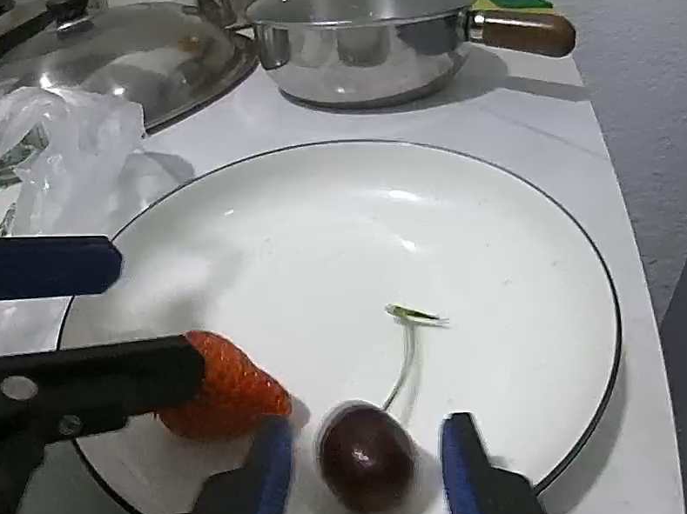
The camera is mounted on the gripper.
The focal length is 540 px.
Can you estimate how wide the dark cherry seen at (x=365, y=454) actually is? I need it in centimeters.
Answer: 2.5 centimeters
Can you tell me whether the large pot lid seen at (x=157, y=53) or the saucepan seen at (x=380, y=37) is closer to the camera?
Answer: The saucepan
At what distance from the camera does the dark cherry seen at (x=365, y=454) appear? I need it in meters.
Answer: 0.113 meters
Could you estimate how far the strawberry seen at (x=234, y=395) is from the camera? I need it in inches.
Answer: 5.6 inches
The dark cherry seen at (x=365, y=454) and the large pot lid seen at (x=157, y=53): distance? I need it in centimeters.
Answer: 38.5 centimeters
